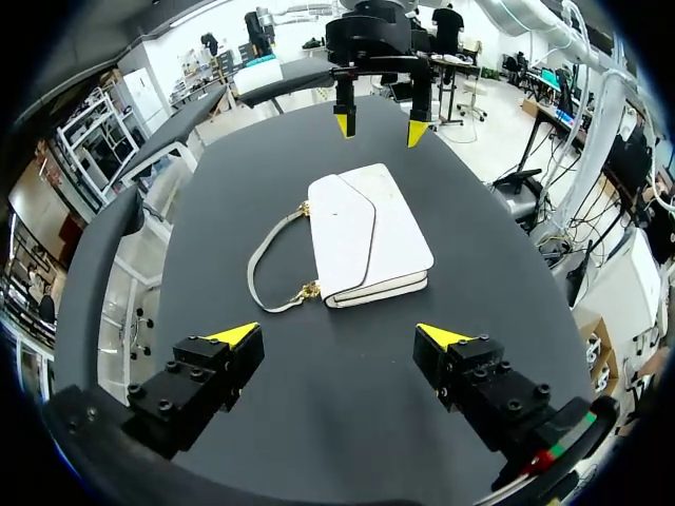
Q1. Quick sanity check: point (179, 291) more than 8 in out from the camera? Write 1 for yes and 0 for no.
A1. 1

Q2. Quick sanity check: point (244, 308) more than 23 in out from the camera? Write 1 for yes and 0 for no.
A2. 0

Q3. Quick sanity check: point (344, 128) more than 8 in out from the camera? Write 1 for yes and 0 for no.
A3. 1

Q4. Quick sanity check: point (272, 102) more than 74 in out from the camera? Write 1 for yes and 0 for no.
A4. 0

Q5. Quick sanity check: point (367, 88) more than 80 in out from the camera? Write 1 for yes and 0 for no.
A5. 1

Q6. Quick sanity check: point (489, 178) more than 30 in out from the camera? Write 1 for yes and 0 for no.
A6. 1

